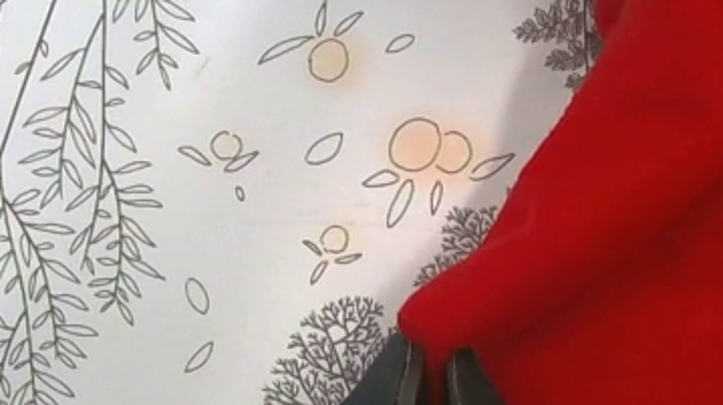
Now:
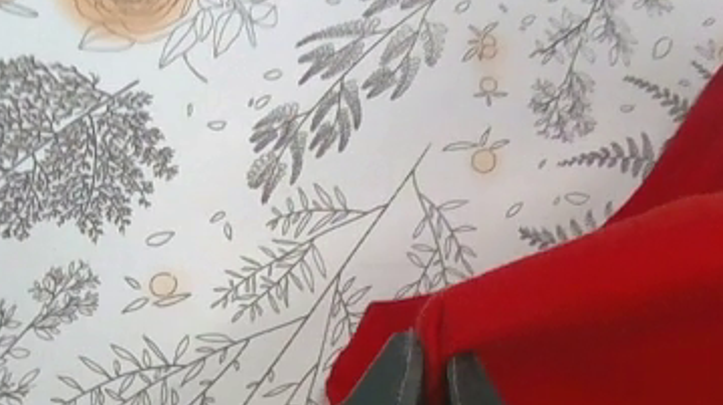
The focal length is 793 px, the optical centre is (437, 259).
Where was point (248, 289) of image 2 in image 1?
out of view
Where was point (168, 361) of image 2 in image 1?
out of view
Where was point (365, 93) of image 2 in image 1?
out of view
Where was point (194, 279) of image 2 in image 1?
out of view
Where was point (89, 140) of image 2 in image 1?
out of view
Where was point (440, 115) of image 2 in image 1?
out of view
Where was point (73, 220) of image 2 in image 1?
out of view
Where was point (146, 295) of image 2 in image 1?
out of view
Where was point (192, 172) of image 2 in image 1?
out of view
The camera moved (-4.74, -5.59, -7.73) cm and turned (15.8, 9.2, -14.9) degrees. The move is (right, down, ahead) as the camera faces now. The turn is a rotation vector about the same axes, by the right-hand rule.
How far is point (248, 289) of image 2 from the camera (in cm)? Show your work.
Match in image 1: out of view, so can't triangulate
Depth ≈ 23.4 cm
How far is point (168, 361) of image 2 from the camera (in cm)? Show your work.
Match in image 1: out of view, so can't triangulate
Depth ≈ 22.5 cm
